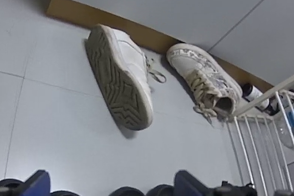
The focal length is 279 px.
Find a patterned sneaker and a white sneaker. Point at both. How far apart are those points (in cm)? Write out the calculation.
Patterned sneaker: at (204, 77), depth ≈ 76.5 cm
White sneaker: at (120, 77), depth ≈ 61.6 cm
Offset in the image plane ≈ 24.8 cm
Depth offset = 76.5 − 61.6 = 14.9 cm
Straight-line distance = √(offset in the image plane² + depth offset²) = √(24.8² + 14.9²) = 28.9 cm
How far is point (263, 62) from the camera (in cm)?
83.0
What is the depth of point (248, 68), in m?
0.863
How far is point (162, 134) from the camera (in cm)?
69.9
